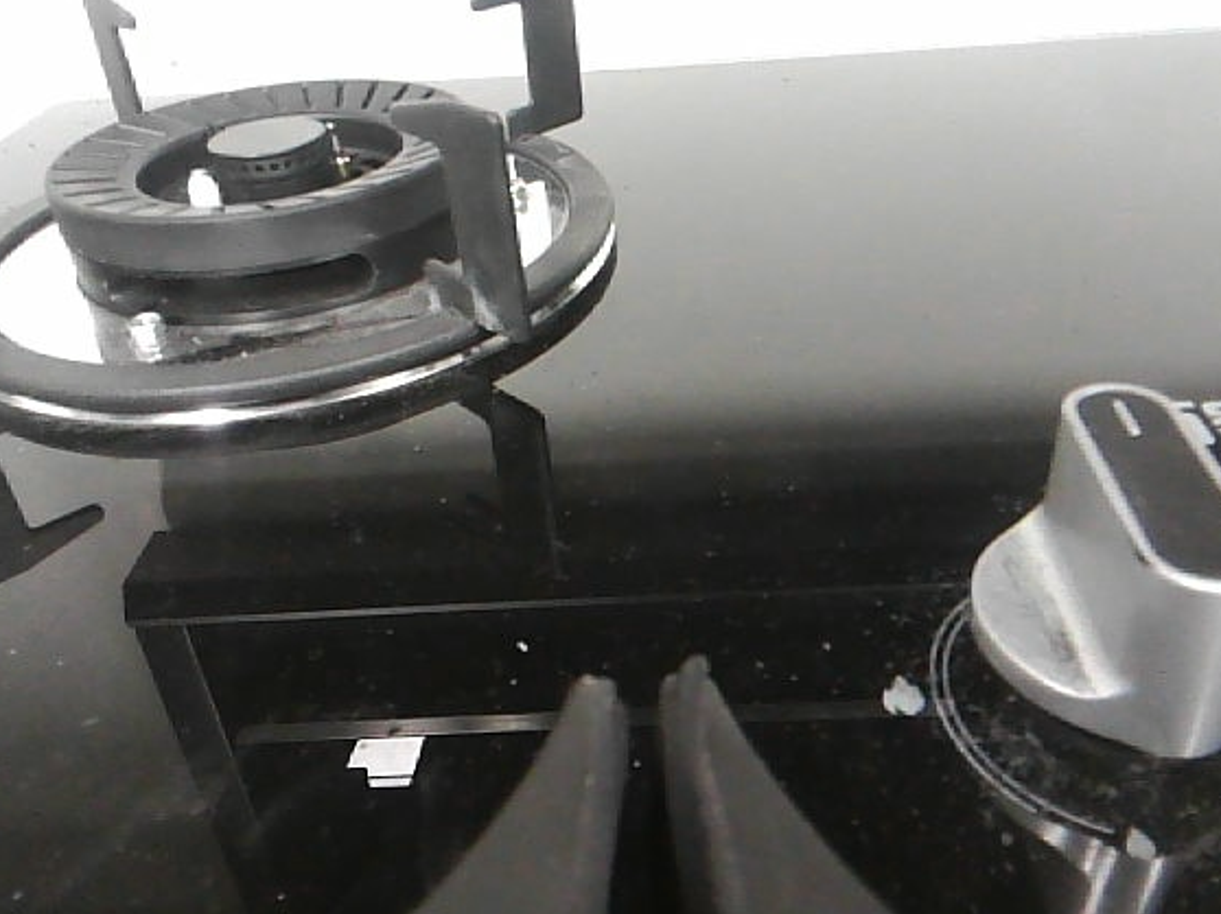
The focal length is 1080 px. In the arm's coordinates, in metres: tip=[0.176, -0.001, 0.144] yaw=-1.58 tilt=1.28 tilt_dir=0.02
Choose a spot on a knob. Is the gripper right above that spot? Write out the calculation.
Knob: at (1130, 608)
Going straight down, the gripper lands at: (647, 903)
Gap right in the picture ~ 0.059 m
Gap up in the picture ~ 0.020 m
Picture right, in the arm's axes = (cos(yaw), sin(yaw)) = (cos(-1.58), sin(-1.58)) = (-0.009, -1.000)
Picture up, in the arm's axes = (-sin(yaw), cos(yaw)) = (1.000, -0.009)
Move = gap right * picture right + gap up * picture up = 0.059 * (-0.009, -1.000) + 0.020 * (1.000, -0.009) = (0.019, -0.059) m
Goal = tip + move = (0.176, -0.001) + (0.019, -0.059) = (0.195, -0.060) m
Length of the move = sqrt(0.019**2 + (-0.059)**2) = 0.062 m
Lined up (within 0.02 m)? 0.062 >= 0.02, so no
